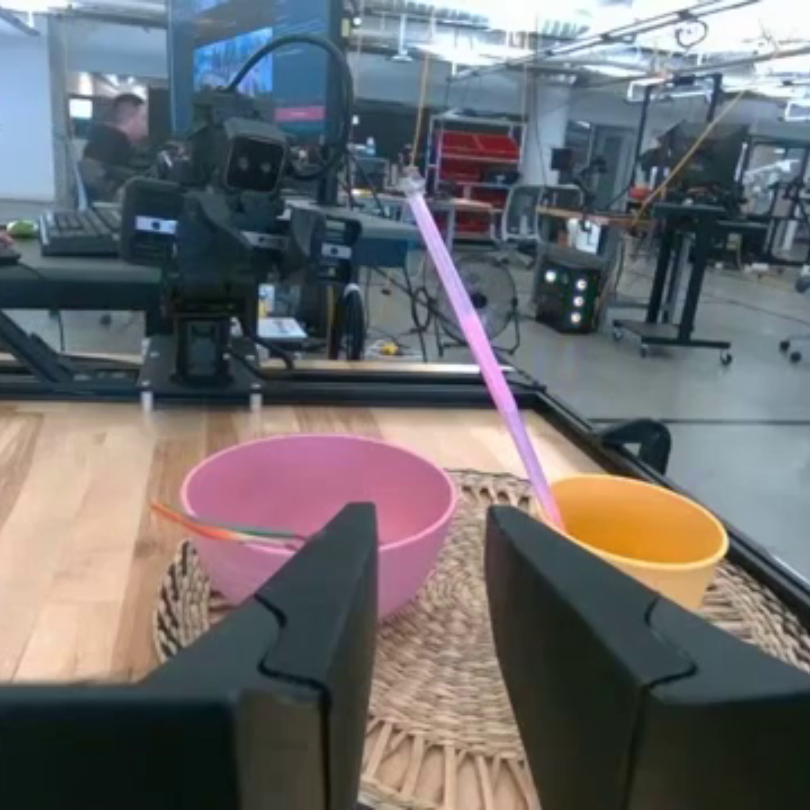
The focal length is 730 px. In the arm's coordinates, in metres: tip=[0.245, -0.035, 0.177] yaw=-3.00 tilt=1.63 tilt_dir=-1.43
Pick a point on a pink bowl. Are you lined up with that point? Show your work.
Pink bowl: at (280, 482)
Spot straight below the gripper: below the image
Gap right in the image ≈ -0.051 m
Gap up in the image ≈ 0.328 m
Image right, in the arm's axes = (cos(yaw), sin(yaw)) = (cos(-3.00), sin(-3.00)) = (-0.990, -0.141)
Image up, in the arm's axes = (-sin(yaw), cos(yaw)) = (0.141, -0.990)
Move = gap right * image right + gap up * image up = -0.051 * (-0.990, -0.141) + 0.328 * (0.141, -0.990) = (0.097, -0.318) m
Target = tip + move = (0.245, -0.035) + (0.097, -0.318) = (0.342, -0.353) m
Distance to move = sqrt(0.097^2 + (-0.318)^2) = 0.332 m
Lined up (within 0.02 m)? 0.332 >= 0.02, so no
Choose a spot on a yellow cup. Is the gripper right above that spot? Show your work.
Yellow cup: at (628, 518)
Spot straight below the gripper: below the image
Gap right in the image ≈ 0.125 m
Gap up in the image ≈ 0.219 m
Image right, in the arm's axes = (cos(yaw), sin(yaw)) = (cos(-3.00), sin(-3.00)) = (-0.990, -0.141)
Image up, in the arm's axes = (-sin(yaw), cos(yaw)) = (0.141, -0.990)
Move = gap right * image right + gap up * image up = 0.125 * (-0.990, -0.141) + 0.219 * (0.141, -0.990) = (-0.093, -0.234) m
Target = tip + move = (0.245, -0.035) + (-0.093, -0.234) = (0.152, -0.269) m
Distance to move = sqrt((-0.093)^2 + (-0.234)^2) = 0.252 m
Lined up (within 0.02 m)? 0.252 >= 0.02, so no
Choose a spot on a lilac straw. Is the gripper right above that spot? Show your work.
Lilac straw: at (514, 428)
Spot straight below the gripper: below the image
Gap right in the image ≈ 0.055 m
Gap up in the image ≈ 0.184 m
Image right, in the arm's axes = (cos(yaw), sin(yaw)) = (cos(-3.00), sin(-3.00)) = (-0.990, -0.141)
Image up, in the arm's axes = (-sin(yaw), cos(yaw)) = (0.141, -0.990)
Move = gap right * image right + gap up * image up = 0.055 * (-0.990, -0.141) + 0.184 * (0.141, -0.990) = (-0.029, -0.190) m
Target = tip + move = (0.245, -0.035) + (-0.029, -0.190) = (0.216, -0.225) m
Distance to move = sqrt((-0.029)^2 + (-0.190)^2) = 0.192 m
Lined up (within 0.02 m)? 0.192 >= 0.02, so no
